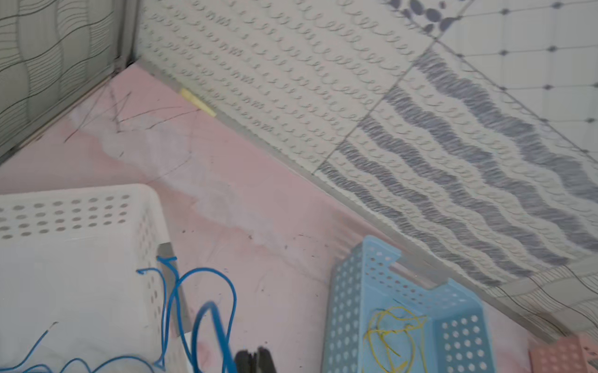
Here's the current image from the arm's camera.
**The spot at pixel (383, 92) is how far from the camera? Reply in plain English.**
Close to 471 millimeters.

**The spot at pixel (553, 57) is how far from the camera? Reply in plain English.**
Close to 404 millimeters.

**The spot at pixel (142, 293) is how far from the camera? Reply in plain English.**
Close to 318 millimeters.

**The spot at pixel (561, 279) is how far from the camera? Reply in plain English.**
Close to 618 millimeters.

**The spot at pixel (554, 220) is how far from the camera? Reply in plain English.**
Close to 541 millimeters.

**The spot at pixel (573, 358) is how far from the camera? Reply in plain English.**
Close to 564 millimeters.

